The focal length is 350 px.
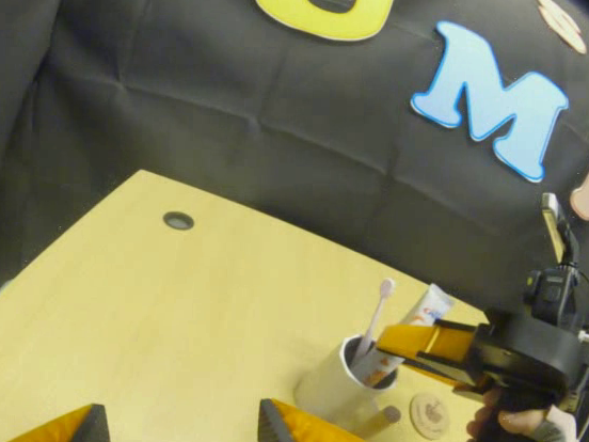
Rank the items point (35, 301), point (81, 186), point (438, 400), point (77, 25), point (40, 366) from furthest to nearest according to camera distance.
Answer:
point (81, 186) > point (77, 25) > point (438, 400) > point (35, 301) > point (40, 366)

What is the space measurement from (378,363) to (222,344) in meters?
0.200

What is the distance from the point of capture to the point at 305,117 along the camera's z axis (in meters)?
0.762

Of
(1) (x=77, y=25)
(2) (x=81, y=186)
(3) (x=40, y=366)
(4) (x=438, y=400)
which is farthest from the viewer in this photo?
(2) (x=81, y=186)

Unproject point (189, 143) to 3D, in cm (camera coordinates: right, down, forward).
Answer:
(-24.3, -21.9, 77.9)

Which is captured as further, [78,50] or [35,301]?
[78,50]

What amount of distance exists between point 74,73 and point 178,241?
0.609m

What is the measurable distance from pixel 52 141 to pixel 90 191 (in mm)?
204

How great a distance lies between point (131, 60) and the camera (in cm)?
67.2

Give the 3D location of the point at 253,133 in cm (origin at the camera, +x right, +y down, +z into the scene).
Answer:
(-8.5, -23.3, 77.5)

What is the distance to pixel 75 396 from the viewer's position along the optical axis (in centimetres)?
23.7

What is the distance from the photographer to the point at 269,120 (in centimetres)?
76.2

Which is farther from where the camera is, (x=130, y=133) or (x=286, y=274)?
(x=130, y=133)

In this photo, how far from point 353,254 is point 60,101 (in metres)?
0.867

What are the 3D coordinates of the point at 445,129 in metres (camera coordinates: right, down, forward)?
(0.390, -0.255, 0.751)

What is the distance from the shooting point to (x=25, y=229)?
2.730 feet

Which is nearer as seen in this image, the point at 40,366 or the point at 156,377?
the point at 40,366

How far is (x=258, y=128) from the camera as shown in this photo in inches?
30.33

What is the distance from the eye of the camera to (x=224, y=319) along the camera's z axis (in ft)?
1.432

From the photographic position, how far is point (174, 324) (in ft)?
1.274

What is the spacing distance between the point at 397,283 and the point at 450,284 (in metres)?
0.259

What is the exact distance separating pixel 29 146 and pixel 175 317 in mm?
789

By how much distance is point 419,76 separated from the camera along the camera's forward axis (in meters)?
0.708
